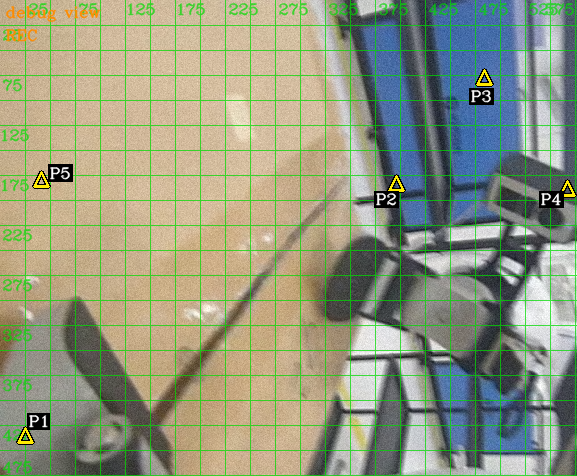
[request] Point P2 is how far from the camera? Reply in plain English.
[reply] The camera sees point P2 at a depth of 3.29 m.
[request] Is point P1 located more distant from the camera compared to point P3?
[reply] no
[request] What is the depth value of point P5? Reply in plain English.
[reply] The distance between the lens and point P5 is 0.12 m.
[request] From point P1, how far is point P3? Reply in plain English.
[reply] The distance from point P1 to point P3 is 3.09 m.
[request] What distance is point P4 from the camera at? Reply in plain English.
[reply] The distance between the camera and point P4 comes out to 0.27 m.
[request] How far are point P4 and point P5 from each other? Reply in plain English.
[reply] The distance from point P4 to point P5 is 0.28 m.
